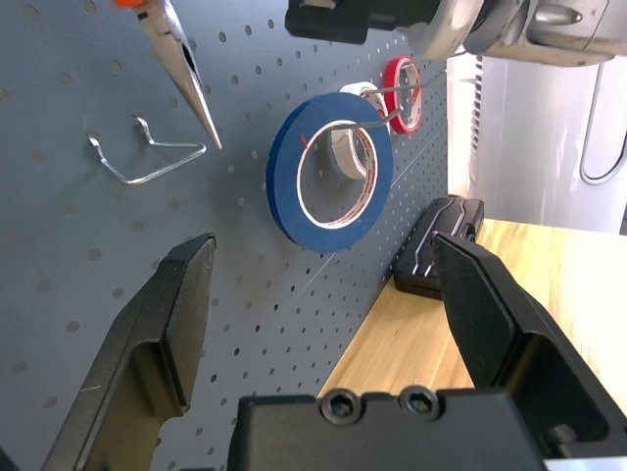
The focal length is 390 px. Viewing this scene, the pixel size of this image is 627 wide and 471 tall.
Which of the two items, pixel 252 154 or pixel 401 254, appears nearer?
pixel 252 154

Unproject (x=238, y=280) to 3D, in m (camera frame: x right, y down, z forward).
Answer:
(-0.050, 0.028, 0.261)

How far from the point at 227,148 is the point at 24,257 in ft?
0.398

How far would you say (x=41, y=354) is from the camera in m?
0.160

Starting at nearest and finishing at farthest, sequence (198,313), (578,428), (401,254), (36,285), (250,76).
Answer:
(578,428) → (198,313) → (36,285) → (250,76) → (401,254)

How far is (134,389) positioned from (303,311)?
0.274 metres

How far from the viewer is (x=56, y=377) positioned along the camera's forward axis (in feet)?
0.547

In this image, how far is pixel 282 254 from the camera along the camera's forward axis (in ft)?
0.995

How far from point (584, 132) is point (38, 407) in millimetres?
973

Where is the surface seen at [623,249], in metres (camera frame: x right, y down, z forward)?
(0.438, 0.016, 0.537)

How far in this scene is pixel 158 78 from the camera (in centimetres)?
18.7

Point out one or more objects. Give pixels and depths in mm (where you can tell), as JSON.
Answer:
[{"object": "bare steel nose", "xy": [182, 73], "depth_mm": 147}, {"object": "bent wire double hook", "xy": [163, 171]}]

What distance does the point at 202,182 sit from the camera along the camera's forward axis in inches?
8.68

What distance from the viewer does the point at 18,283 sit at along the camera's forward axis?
14.9 cm

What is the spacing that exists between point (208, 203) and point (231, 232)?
2.8 cm

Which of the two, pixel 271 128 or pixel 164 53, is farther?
pixel 271 128

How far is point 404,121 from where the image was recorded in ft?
1.489

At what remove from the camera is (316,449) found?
55 millimetres
